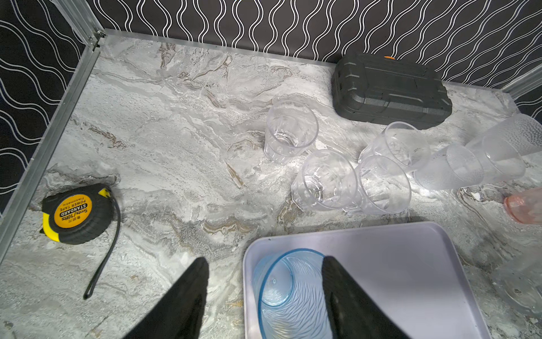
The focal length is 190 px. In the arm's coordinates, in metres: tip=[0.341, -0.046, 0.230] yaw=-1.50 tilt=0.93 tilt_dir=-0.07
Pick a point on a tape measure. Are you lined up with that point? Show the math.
Tape measure: pixel (76, 214)
Where the gripper would land if it went straight down: (240, 261)
Error right in the picture ~ -0.216 m
Error up in the picture ~ 0.051 m
Picture right, in the arm's axes = (cos(yaw), sin(yaw)) = (cos(-1.50), sin(-1.50)) = (0.071, -0.997)
Picture up, in the arm's axes = (-sin(yaw), cos(yaw)) = (0.997, 0.071)
Move = error right * picture right + error up * picture up = -0.216 * (0.071, -0.997) + 0.051 * (0.997, 0.071) = (0.036, 0.219) m
New position = tip + move = (0.341, -0.046) + (0.036, 0.219) = (0.377, 0.173) m
Length of the move = sqrt(0.036**2 + 0.219**2) = 0.222 m
Lined up (within 0.02 m)? 0.222 >= 0.02, so no
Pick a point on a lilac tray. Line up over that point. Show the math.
Lilac tray: pixel (410, 264)
Where the gripper would land if it went straight down: (240, 261)
Error right in the picture ~ 0.292 m
Error up in the picture ~ -0.005 m
Picture right, in the arm's axes = (cos(yaw), sin(yaw)) = (cos(-1.50), sin(-1.50)) = (0.071, -0.997)
Picture up, in the arm's axes = (-sin(yaw), cos(yaw)) = (0.997, 0.071)
Move = error right * picture right + error up * picture up = 0.292 * (0.071, -0.997) + (-0.005) * (0.997, 0.071) = (0.016, -0.291) m
New position = tip + move = (0.341, -0.046) + (0.016, -0.291) = (0.357, -0.337) m
Length of the move = sqrt(0.016**2 + (-0.291)**2) = 0.291 m
Lined up before the move (within 0.02 m)? 0.291 >= 0.02, so no
